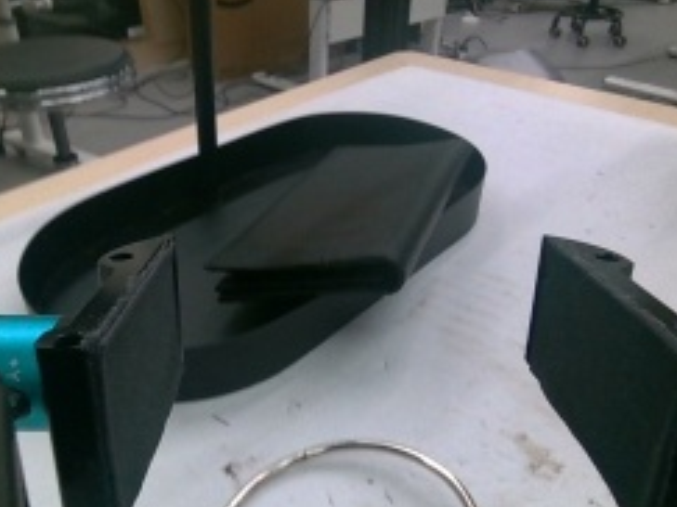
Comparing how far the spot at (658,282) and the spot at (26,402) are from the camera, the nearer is the spot at (26,402).
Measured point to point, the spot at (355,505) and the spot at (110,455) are 15.6 cm apart.
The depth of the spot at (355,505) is 21.1 cm.
